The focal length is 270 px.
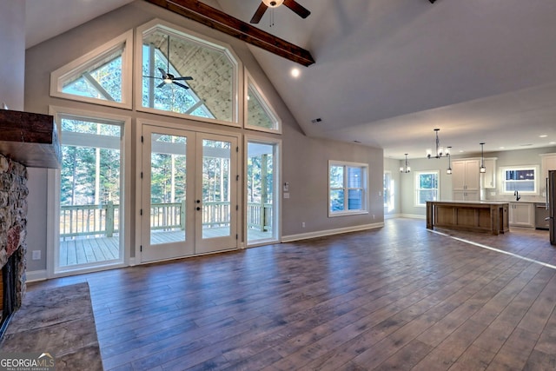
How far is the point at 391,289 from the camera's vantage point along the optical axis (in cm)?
337

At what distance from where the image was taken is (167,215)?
15.8 feet

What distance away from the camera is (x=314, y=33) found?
4777 millimetres

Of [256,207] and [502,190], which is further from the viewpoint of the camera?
[502,190]

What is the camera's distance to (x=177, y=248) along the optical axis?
4.91 metres

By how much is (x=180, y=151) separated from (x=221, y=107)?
1318 millimetres

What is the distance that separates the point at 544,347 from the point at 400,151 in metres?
8.52

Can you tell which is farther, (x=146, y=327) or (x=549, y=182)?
(x=549, y=182)

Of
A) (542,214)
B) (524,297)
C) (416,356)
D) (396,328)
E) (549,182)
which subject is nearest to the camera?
(416,356)

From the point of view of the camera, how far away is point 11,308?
217 cm

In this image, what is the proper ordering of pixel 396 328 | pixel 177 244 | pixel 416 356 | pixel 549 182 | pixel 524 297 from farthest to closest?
pixel 549 182 → pixel 177 244 → pixel 524 297 → pixel 396 328 → pixel 416 356

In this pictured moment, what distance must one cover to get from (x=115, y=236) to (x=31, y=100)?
251 centimetres

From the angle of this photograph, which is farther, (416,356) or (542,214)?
(542,214)

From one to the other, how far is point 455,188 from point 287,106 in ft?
25.3

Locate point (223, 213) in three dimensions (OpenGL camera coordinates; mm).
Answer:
(-1085, -555, -5480)

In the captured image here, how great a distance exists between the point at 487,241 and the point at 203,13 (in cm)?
744

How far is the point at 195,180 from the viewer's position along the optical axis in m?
5.07

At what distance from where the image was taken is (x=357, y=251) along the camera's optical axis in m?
5.41

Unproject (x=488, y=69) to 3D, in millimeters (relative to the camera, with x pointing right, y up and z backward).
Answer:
(2890, 1597, -3764)

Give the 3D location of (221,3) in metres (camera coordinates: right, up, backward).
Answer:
(-1.14, 3.68, -5.56)

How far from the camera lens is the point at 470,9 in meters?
3.29

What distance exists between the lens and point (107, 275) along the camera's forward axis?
12.8 feet

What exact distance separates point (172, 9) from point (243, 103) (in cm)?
219
